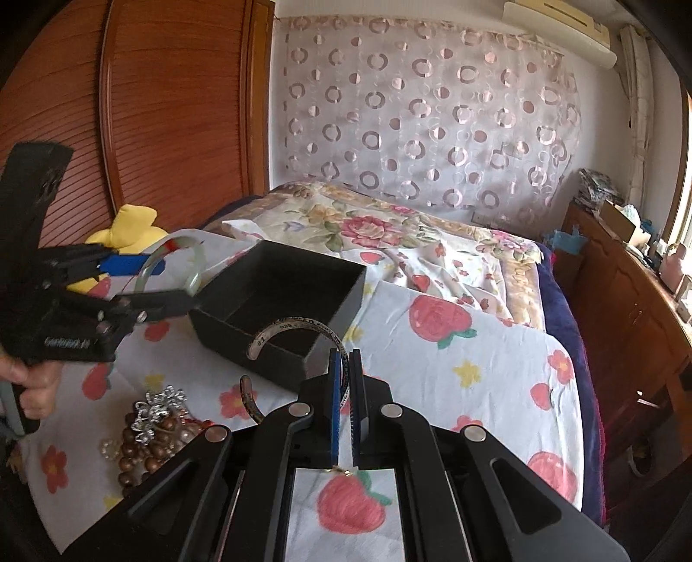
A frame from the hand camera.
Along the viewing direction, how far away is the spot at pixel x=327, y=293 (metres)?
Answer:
Roughly 0.286 metres from the viewpoint.
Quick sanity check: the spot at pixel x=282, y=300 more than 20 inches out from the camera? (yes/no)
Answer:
no
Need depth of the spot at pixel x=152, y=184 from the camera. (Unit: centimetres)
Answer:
It's 72.2 centimetres away.
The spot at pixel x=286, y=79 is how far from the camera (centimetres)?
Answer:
Maybe 161.2 centimetres.
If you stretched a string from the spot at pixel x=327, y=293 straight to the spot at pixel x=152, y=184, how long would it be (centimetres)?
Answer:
Roughly 89.3 centimetres.
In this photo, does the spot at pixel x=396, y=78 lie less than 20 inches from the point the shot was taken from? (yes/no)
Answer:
no
